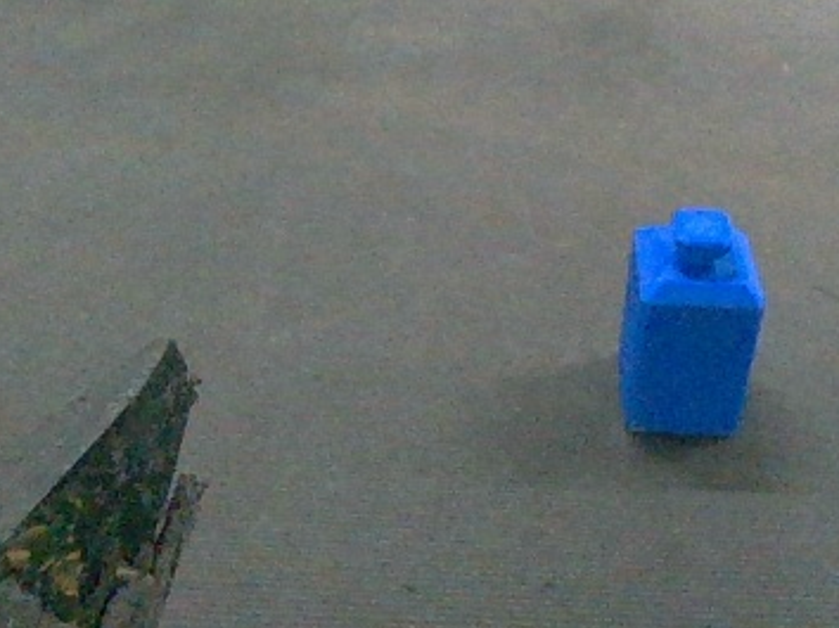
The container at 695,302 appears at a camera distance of 0.347 m.
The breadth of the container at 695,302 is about 0.049 m.
